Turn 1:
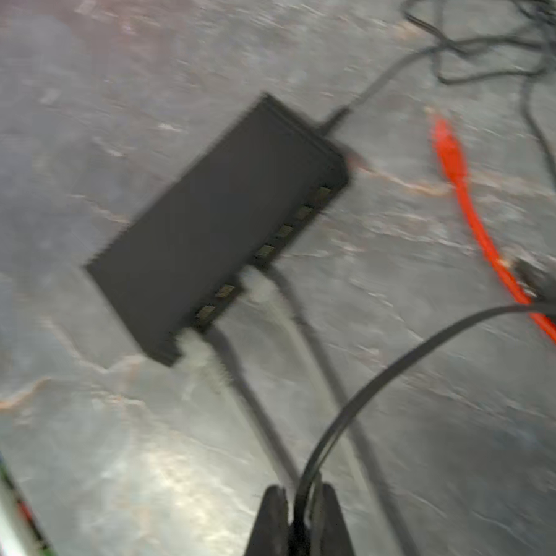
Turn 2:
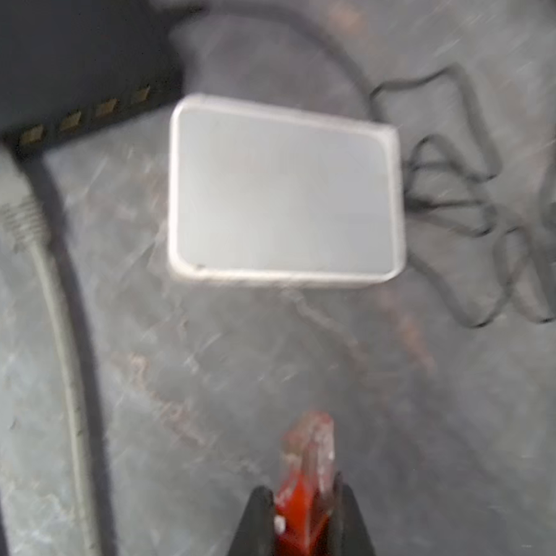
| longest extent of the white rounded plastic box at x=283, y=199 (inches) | 4.2 |
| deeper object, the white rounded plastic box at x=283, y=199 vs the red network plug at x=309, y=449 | white rounded plastic box |
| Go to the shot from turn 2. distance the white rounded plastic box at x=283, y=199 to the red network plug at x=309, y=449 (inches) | 4.4 |
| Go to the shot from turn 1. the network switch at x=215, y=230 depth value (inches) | 8.6 |
